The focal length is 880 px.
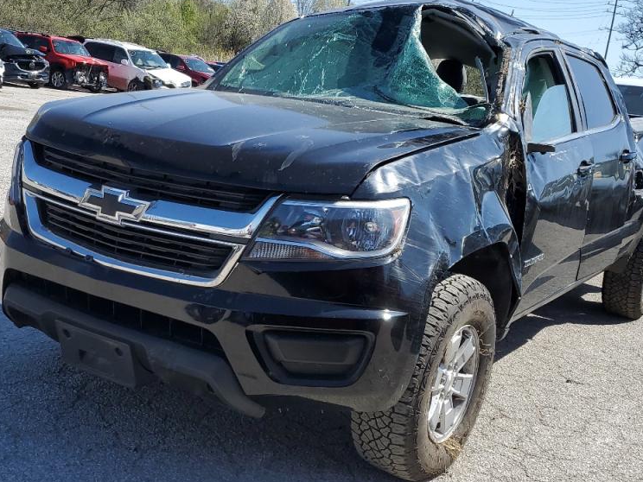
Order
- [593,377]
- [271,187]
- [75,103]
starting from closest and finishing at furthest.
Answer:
1. [271,187]
2. [75,103]
3. [593,377]

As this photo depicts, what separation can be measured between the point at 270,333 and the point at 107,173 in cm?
87

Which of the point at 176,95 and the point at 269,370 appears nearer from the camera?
the point at 269,370

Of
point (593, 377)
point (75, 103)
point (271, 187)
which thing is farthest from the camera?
point (593, 377)

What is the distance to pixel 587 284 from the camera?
796 centimetres

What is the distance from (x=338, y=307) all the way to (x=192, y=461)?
0.99m

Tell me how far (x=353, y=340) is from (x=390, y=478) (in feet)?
2.90

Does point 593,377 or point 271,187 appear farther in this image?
point 593,377

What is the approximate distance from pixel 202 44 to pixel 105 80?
37.8m

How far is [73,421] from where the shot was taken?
11.8 ft

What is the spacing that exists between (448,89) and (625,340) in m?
2.93

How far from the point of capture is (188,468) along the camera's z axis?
3.36m

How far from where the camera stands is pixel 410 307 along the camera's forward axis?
9.97 feet

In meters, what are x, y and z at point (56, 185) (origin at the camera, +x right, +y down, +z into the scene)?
(-1.01, -0.21, 3.28)

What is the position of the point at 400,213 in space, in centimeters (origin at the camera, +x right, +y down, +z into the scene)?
(27, -9, 304)

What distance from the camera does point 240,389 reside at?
2992 millimetres

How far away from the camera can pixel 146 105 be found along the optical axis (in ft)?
11.8

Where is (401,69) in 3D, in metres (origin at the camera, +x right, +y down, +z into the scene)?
(0.38, -0.82, 4.27)

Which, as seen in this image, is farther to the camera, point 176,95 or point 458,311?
point 176,95

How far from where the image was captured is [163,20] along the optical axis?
5233 cm

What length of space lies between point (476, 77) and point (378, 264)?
1623 mm

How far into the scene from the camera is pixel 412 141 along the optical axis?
3328 millimetres

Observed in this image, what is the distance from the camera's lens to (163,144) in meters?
3.08
